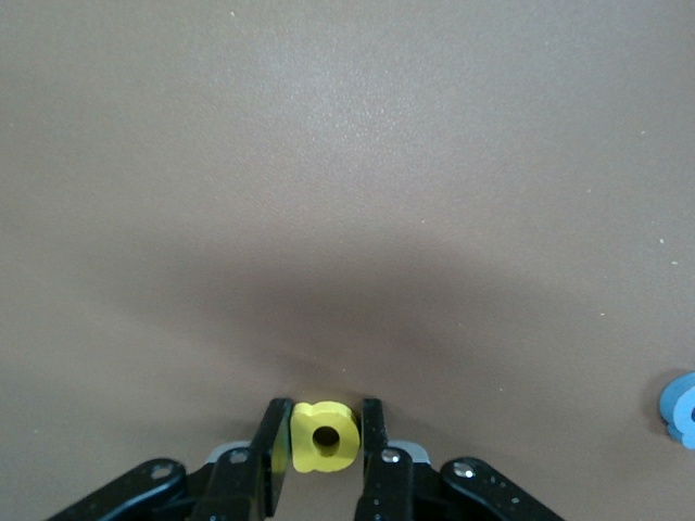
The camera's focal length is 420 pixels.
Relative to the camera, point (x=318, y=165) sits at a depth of 14.2 centimetres.
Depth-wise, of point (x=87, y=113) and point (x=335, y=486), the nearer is point (x=87, y=113).
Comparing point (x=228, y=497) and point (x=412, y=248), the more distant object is point (x=412, y=248).
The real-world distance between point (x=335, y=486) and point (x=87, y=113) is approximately 16.1 centimetres.
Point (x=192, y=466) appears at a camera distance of 16.1 centimetres.
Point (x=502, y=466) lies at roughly 16.1 centimetres from the camera.
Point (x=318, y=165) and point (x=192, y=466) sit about 12.3 centimetres from each other.
